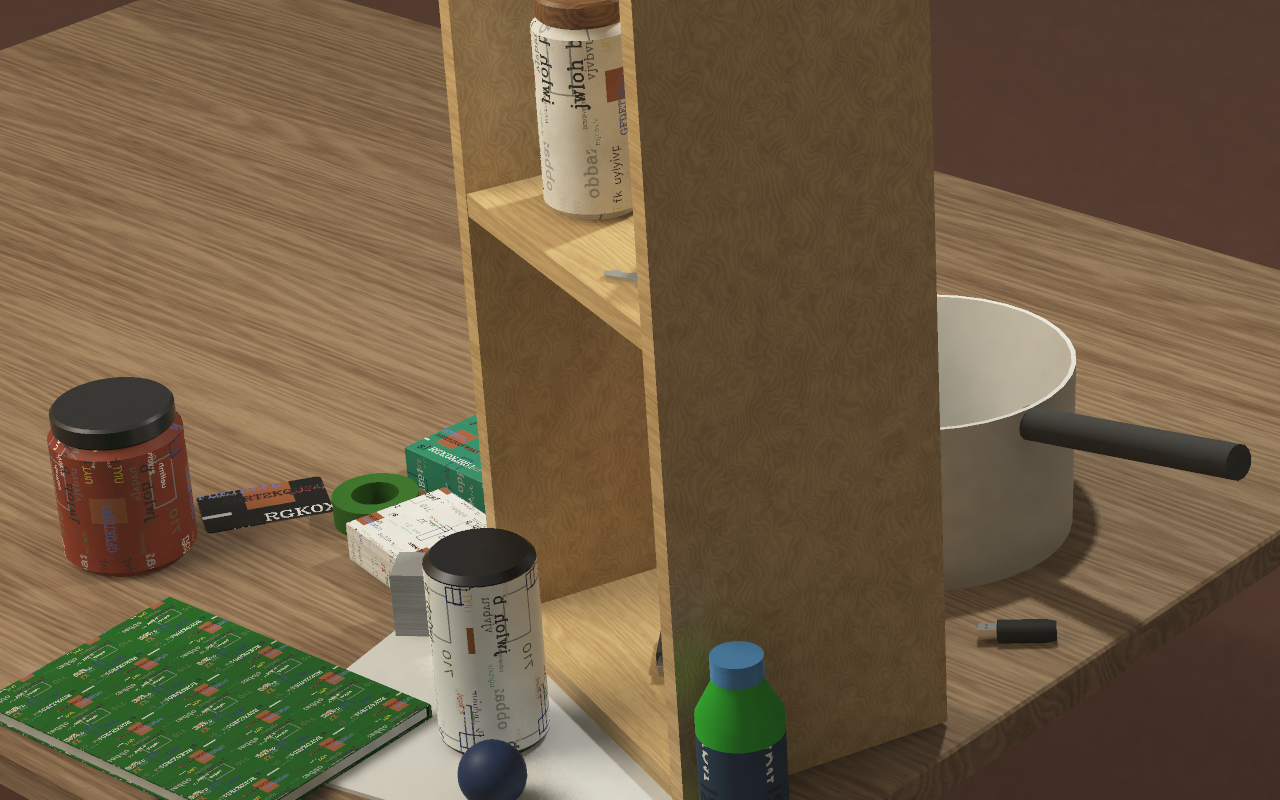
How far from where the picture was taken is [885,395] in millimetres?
1905

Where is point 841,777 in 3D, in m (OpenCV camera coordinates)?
(0.116, 0.217, 1.975)

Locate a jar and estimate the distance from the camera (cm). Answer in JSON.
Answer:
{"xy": [121, 476], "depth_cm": 220.4}

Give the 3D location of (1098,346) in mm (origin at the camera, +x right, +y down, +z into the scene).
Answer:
(328, -38, 2463)

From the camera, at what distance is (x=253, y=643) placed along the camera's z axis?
2.129 metres

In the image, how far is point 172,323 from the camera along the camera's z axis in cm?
259.6

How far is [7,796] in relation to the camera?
3.393 m

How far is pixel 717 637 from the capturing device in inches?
75.34

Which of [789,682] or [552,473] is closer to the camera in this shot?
[789,682]

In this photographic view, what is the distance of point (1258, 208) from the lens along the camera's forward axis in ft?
14.749

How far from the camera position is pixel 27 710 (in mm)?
2074

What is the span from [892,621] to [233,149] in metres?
1.109

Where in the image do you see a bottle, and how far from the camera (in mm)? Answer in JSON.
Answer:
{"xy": [740, 729], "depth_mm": 1870}

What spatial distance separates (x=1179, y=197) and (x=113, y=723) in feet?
8.964

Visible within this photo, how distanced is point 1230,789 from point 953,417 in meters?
1.080

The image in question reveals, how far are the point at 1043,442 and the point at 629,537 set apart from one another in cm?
26.5

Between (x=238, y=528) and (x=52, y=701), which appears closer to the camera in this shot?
(x=52, y=701)

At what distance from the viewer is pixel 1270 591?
3603mm

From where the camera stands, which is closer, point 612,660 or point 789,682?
point 789,682
